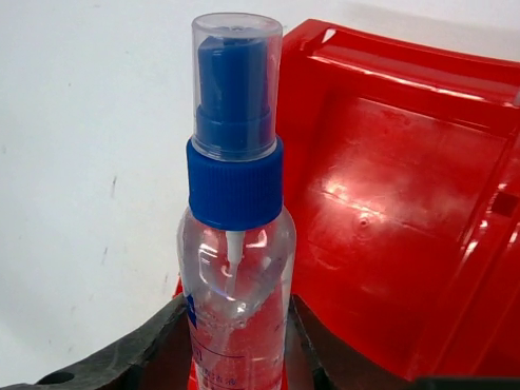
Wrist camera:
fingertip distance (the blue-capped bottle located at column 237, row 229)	2 in
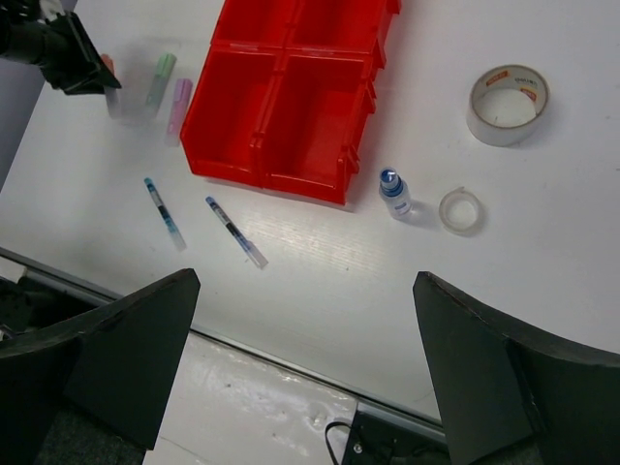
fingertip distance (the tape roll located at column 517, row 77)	17 in
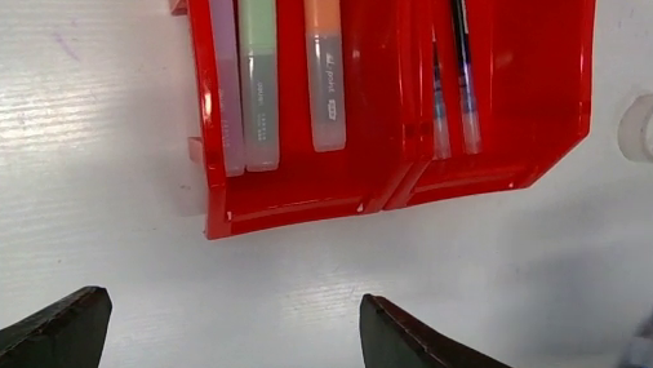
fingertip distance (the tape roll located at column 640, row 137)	17 in
